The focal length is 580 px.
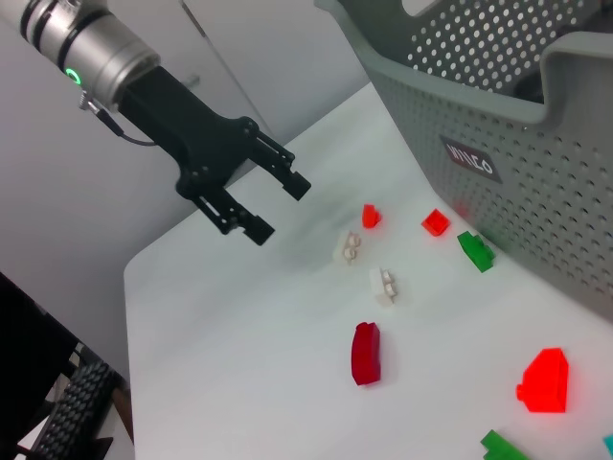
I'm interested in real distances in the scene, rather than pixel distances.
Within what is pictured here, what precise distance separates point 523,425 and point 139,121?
12.68 inches

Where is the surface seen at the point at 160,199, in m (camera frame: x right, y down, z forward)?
(-0.209, -0.045, 0.803)

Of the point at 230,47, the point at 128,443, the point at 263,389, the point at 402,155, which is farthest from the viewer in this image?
the point at 128,443

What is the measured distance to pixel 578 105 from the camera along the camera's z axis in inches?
8.33

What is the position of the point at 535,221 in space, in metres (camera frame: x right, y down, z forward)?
(0.122, -0.006, 0.317)

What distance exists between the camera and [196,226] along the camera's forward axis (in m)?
0.748

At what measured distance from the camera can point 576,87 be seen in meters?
0.204

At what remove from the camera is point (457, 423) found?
33.7 centimetres

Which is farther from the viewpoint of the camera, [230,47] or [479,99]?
[230,47]

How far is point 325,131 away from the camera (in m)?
0.746

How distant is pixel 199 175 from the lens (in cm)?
41.7

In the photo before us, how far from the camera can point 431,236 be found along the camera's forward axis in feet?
1.554

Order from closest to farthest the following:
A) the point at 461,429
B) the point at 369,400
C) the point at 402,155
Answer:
the point at 461,429 → the point at 369,400 → the point at 402,155

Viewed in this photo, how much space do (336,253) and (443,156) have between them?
170 millimetres

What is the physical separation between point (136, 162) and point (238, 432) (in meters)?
0.452

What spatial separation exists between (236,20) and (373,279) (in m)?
0.437

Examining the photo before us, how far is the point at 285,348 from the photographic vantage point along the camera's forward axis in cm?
47.1

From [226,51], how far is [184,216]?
9.20 inches

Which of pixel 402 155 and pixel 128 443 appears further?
pixel 128 443

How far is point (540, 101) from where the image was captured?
0.501m

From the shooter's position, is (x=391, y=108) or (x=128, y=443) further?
(x=128, y=443)

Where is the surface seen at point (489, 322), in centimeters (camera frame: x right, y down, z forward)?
(11.5, 5.8, 37.6)

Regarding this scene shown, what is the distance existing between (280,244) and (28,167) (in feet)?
1.186
